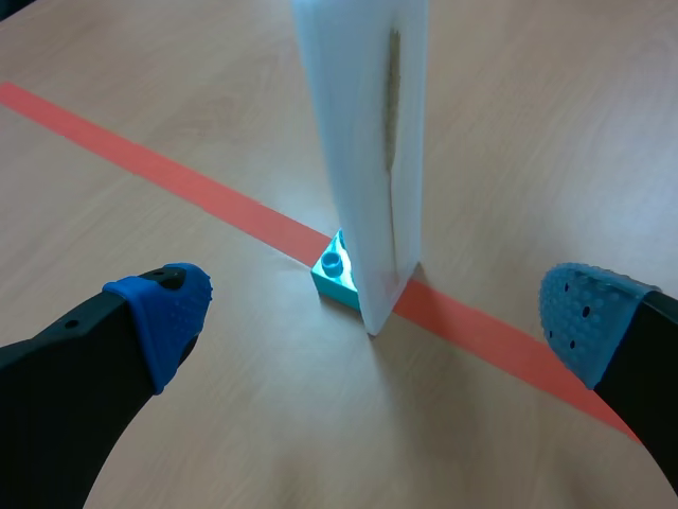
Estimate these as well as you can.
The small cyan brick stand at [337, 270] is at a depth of 178 mm.
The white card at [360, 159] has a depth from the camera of 105 mm.
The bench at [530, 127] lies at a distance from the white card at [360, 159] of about 172 mm.
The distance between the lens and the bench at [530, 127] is 235 mm.
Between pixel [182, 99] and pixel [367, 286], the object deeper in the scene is pixel [182, 99].
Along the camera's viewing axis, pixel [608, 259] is 190 mm out.
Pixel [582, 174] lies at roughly 215 mm from the camera.
